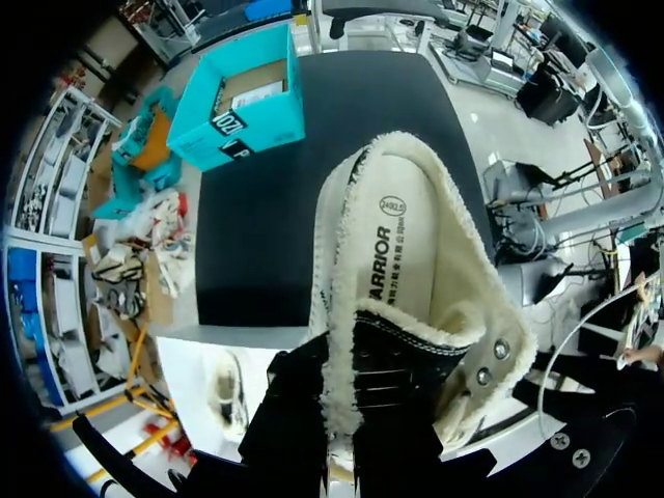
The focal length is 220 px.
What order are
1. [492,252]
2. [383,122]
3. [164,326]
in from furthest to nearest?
[164,326] > [383,122] > [492,252]

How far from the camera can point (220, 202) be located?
455mm

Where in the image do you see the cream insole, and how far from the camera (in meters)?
[399, 244], 0.132 meters

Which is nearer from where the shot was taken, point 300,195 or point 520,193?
point 300,195

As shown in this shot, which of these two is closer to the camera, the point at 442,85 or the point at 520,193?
the point at 442,85

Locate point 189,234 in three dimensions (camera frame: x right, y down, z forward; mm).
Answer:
(-1009, -140, 1235)

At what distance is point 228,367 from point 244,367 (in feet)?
0.119

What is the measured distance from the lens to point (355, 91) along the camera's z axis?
1.513 ft

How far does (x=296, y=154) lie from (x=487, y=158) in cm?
139.0

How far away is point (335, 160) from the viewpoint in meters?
0.444

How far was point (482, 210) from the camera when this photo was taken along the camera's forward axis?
16.25 inches

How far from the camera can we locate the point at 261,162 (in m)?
0.457

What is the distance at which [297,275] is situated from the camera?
42.8cm

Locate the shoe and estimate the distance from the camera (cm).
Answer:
[415,270], 13.4 cm

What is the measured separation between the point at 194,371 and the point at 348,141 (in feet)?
2.086

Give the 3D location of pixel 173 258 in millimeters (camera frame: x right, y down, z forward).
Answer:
(-1145, 23, 1215)

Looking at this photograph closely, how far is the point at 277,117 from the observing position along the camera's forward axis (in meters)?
0.356

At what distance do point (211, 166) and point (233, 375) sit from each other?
0.491 metres

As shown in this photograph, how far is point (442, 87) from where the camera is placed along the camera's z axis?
0.452m
